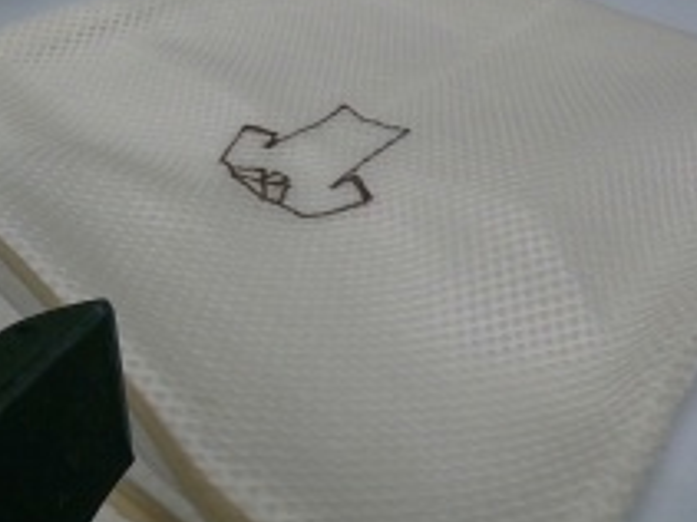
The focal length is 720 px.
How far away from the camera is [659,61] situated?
30.0 cm

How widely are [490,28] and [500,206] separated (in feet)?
0.425

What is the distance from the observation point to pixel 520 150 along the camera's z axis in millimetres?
257

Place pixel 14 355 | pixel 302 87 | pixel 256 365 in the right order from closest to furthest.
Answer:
pixel 14 355 → pixel 256 365 → pixel 302 87

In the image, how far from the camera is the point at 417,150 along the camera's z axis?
0.256m

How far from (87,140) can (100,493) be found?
196 mm

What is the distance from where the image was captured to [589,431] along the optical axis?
0.166 metres

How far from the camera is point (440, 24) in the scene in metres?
0.330

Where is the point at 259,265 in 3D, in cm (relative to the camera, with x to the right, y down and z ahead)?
(-2.5, 0.2, 20.8)

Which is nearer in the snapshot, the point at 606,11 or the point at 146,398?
the point at 146,398

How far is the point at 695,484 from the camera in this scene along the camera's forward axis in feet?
0.507

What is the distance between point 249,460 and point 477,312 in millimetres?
74

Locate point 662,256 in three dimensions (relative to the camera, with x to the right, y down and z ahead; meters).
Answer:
(0.097, -0.002, 0.214)

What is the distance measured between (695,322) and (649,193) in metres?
0.060

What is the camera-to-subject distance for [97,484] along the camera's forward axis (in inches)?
3.37

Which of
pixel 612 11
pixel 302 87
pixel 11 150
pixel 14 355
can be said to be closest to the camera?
pixel 14 355

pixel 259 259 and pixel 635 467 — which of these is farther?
pixel 259 259

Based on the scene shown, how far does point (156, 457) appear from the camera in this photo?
0.162 metres

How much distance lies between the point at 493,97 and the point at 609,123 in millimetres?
46

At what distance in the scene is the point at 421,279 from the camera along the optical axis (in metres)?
0.206

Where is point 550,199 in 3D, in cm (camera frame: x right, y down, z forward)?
(6.7, -2.0, 23.5)

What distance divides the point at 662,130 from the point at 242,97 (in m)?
0.159

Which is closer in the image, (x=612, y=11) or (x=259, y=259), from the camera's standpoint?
(x=259, y=259)
